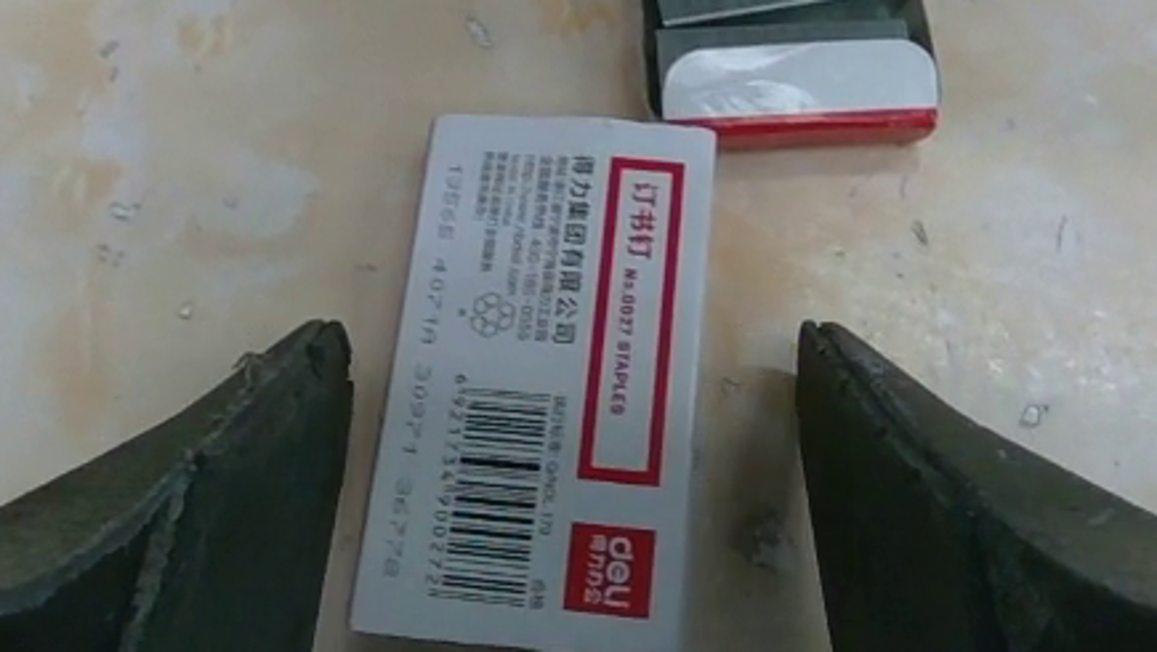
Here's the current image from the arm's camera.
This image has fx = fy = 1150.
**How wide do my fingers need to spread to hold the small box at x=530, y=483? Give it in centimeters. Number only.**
3.8

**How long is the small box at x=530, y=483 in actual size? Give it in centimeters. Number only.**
6.7

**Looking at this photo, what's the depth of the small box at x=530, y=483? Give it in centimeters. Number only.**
13.7

